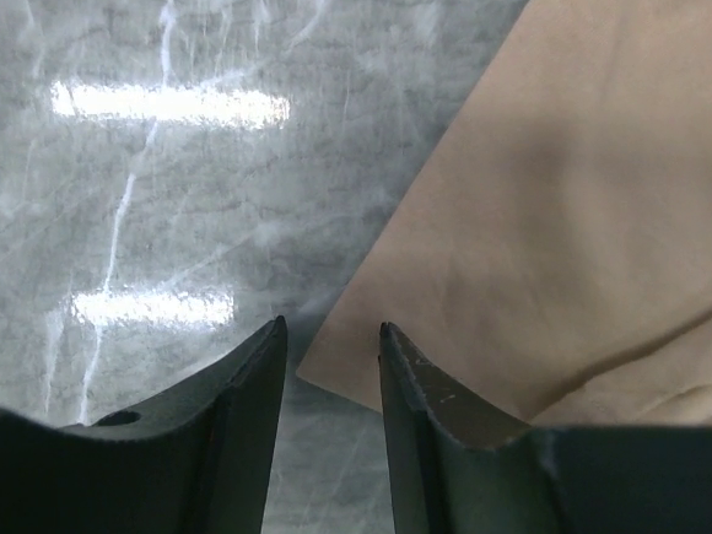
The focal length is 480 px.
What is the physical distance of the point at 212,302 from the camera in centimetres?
14.9

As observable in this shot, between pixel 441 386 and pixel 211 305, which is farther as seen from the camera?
pixel 211 305

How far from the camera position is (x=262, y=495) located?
0.112m

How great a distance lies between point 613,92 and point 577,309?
0.222 ft

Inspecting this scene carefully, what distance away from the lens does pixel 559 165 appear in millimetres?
147

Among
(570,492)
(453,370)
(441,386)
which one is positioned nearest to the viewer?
(570,492)

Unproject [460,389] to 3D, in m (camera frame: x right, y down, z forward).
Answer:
(0.020, 0.023, 0.092)

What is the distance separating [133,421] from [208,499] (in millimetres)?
16

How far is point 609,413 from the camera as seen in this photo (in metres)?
0.132

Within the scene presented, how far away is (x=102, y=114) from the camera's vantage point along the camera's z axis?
0.439 feet

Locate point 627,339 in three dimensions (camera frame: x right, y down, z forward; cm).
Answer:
(9.2, 2.4, 16.2)

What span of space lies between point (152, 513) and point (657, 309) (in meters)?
0.164

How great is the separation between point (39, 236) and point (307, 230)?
0.079m

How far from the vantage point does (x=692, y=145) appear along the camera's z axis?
148mm

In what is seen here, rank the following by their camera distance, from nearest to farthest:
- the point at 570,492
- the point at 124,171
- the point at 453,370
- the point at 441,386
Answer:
the point at 570,492 → the point at 441,386 → the point at 124,171 → the point at 453,370

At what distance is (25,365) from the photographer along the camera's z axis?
5.86 inches

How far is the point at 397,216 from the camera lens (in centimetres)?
14.7

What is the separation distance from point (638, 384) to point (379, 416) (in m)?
0.078

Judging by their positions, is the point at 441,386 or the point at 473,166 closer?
the point at 441,386

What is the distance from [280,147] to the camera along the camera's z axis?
140mm

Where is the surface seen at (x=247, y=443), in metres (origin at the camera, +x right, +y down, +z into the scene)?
(-0.022, 0.036, 0.096)

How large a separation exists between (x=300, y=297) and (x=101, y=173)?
6.8 centimetres
